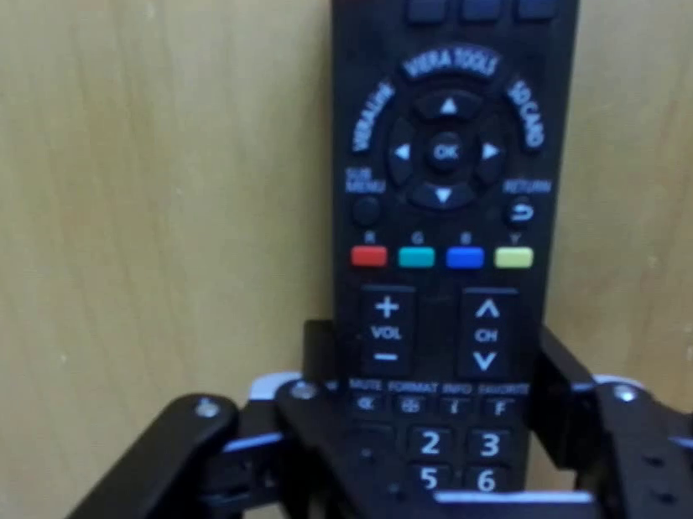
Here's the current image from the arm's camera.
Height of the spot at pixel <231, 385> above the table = 0.000 m.
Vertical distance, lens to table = 0.159 m.
